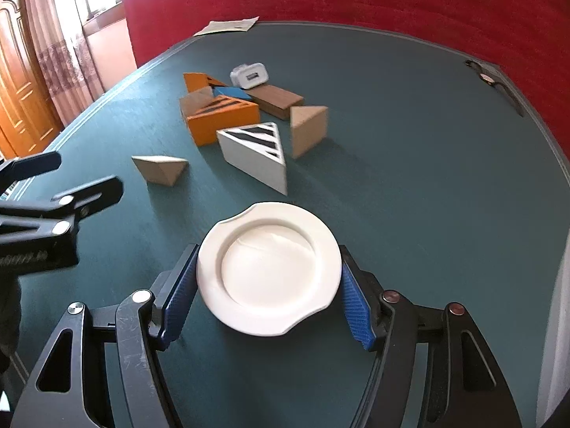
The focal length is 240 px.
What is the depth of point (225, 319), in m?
0.086
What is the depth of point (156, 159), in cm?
16.1
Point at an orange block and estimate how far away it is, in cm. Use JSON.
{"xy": [226, 112], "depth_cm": 18.1}
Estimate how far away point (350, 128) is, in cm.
19.6
